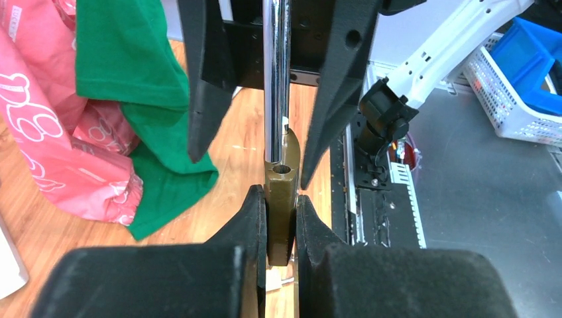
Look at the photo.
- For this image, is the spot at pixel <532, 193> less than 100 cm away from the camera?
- Yep.
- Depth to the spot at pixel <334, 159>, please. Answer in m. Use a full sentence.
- Along the camera's viewing axis, the spot at pixel <334, 159> is 0.559 m out.
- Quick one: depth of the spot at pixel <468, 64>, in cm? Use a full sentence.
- The camera is separated from the spot at pixel <468, 64> by 75.0 cm.
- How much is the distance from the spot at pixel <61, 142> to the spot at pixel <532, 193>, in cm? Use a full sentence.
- The actual distance between the spot at pixel <61, 142> and the spot at pixel <532, 193> is close to 79.3 cm.
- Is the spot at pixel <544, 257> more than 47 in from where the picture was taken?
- Nope.
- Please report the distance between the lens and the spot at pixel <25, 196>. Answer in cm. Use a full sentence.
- The distance from the camera to the spot at pixel <25, 196> is 41.4 cm.
